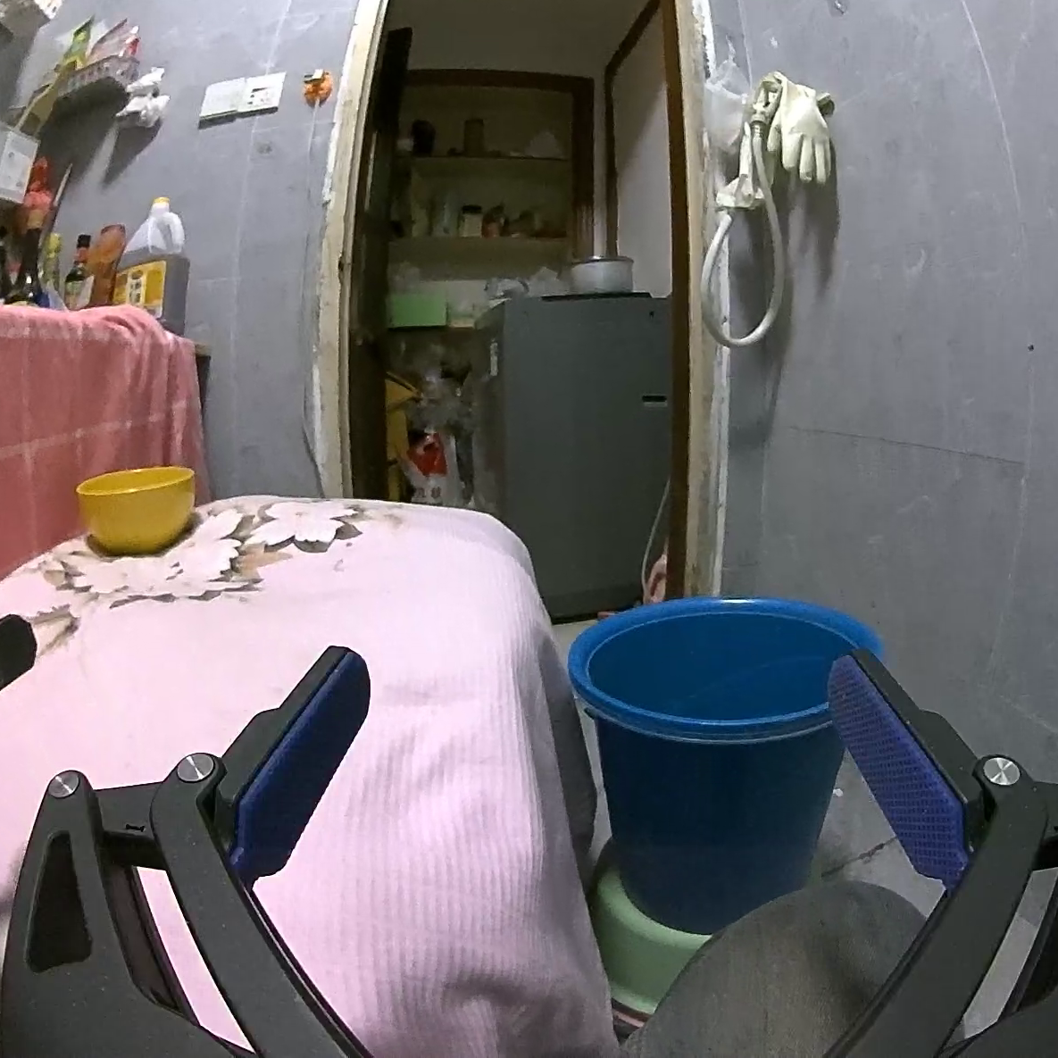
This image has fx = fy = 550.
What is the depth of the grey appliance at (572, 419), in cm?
142.1
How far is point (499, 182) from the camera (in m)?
2.00
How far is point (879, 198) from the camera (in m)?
0.67
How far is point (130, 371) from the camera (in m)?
0.48
